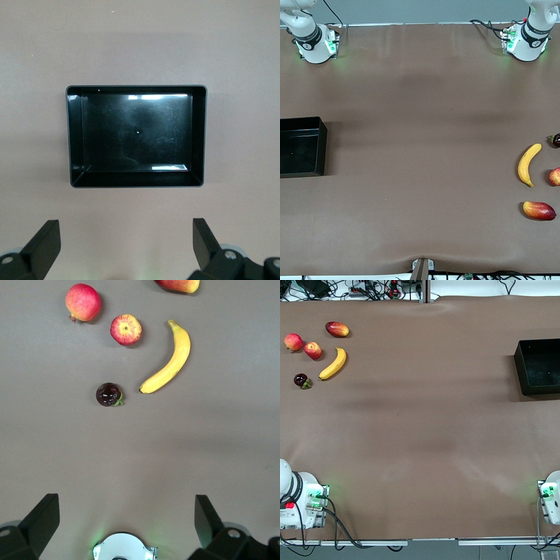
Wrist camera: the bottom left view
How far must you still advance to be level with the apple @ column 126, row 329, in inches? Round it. 15 in
